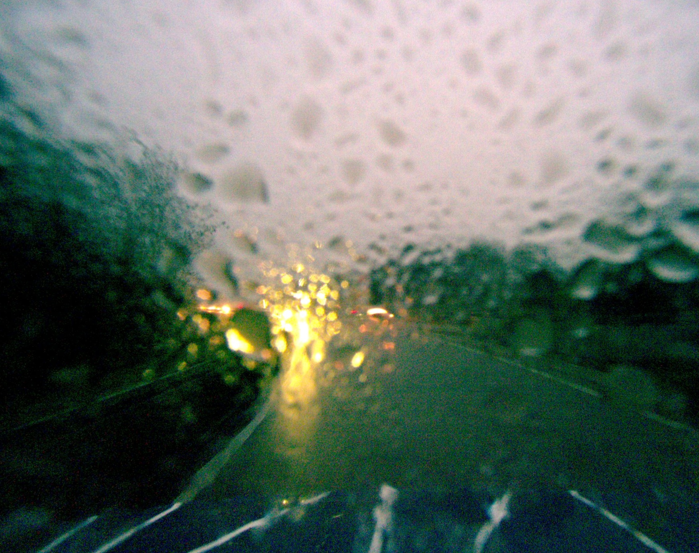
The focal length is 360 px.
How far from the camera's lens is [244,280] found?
32.0 feet

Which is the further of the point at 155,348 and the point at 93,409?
the point at 155,348

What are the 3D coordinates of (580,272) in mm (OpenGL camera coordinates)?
(26174, 548, -37714)

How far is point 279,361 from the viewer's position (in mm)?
10811

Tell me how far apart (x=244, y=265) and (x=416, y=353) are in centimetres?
522

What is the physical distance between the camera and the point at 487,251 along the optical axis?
58400 mm

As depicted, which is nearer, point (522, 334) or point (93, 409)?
point (93, 409)

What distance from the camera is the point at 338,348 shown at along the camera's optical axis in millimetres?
13900

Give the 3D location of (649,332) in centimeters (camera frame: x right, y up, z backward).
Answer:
(639, -116, -678)

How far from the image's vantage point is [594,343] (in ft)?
24.2

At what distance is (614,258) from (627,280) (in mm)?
6926

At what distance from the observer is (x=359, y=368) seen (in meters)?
9.49

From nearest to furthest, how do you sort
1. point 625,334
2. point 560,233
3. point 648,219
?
point 560,233, point 625,334, point 648,219

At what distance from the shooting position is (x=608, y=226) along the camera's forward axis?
41245 millimetres

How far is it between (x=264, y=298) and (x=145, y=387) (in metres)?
3.84

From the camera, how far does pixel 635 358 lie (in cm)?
667

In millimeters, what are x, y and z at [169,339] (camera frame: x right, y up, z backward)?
(-10810, -3926, -22968)

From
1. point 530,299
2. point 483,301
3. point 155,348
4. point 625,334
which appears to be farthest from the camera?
point 483,301

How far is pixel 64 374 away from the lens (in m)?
12.7

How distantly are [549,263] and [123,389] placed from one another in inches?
2358

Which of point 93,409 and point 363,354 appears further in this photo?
point 363,354

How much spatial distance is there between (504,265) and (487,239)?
568 centimetres

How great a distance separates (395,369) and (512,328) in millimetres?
4664
